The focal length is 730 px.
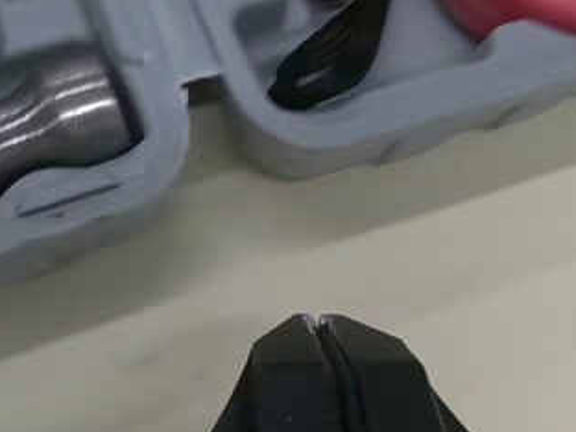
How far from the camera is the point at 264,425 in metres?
0.065

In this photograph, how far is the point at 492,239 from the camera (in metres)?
0.138

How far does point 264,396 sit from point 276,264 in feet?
0.201

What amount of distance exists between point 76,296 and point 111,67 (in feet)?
0.127

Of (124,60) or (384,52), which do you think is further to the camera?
(384,52)

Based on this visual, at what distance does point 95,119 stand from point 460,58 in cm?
7.1

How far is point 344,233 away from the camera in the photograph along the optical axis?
0.437 feet

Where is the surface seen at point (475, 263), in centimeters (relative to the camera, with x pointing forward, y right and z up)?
(13.6, 3.5, -0.9)

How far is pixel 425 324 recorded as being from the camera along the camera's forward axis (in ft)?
0.426

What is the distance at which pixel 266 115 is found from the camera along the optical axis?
0.122m

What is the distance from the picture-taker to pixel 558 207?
14.2cm

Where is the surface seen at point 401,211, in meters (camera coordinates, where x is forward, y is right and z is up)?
(0.136, 0.021, 0.001)

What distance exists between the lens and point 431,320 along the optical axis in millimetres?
130

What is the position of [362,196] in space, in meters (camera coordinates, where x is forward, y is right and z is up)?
(0.136, 0.014, 0.003)

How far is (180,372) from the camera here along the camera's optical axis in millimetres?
120

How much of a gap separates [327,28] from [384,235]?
0.040 metres

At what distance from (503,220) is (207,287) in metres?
0.058

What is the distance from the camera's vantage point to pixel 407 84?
0.418 feet

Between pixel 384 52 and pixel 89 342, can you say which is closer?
pixel 89 342

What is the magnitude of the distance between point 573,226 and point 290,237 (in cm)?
5.6

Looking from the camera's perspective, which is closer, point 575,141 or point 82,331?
point 82,331
